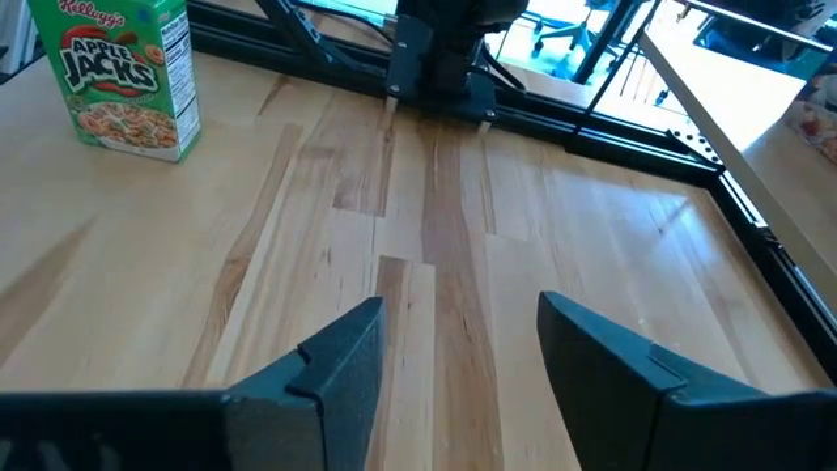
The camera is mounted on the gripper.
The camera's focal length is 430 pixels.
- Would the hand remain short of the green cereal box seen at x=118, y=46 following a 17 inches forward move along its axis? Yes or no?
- No.
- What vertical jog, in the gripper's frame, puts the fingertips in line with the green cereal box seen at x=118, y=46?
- Up: 2.9 inches.
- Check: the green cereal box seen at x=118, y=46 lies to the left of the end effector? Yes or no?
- Yes.
